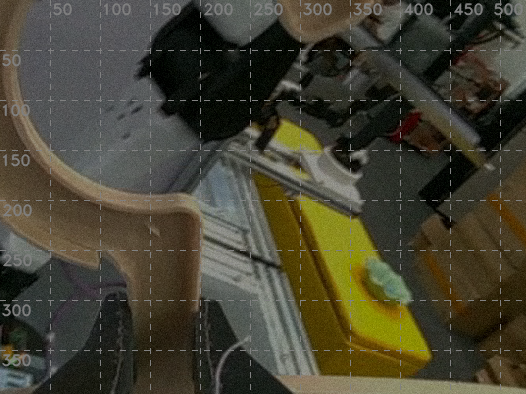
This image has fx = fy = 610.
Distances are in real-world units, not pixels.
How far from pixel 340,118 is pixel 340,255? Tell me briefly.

It comes to 1.19 meters.

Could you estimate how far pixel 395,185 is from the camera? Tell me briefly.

About 5.66 meters.

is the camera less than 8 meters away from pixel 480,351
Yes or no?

yes

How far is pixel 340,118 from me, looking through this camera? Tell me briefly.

It's about 1.44 meters away.

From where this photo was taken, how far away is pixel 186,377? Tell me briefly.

Approximately 0.13 meters.

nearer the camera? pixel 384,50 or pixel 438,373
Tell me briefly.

The closer one is pixel 384,50.

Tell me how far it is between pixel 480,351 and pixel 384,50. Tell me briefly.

3.51 meters

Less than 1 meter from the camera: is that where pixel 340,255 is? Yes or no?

no

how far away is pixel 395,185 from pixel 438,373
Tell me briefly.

Looks like 2.49 meters.

